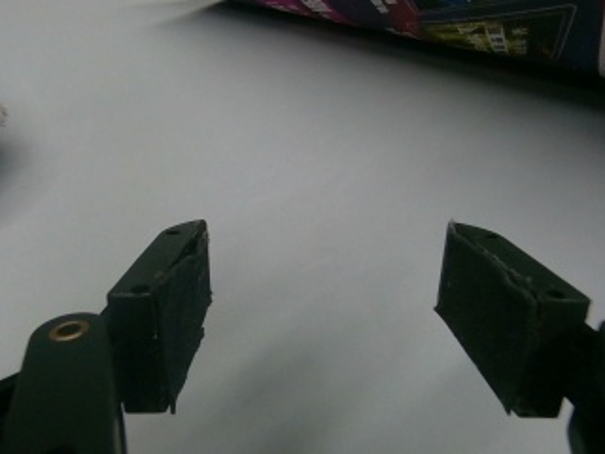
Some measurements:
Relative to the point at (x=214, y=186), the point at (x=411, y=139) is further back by 3.2 centimetres.
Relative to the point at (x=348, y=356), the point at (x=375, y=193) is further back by 4.3 centimetres.
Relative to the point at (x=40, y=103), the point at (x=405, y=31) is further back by 4.6 centimetres.
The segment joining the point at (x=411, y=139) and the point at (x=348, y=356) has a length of 11.2 centimetres.
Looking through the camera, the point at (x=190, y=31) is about 23.1 centimetres away.
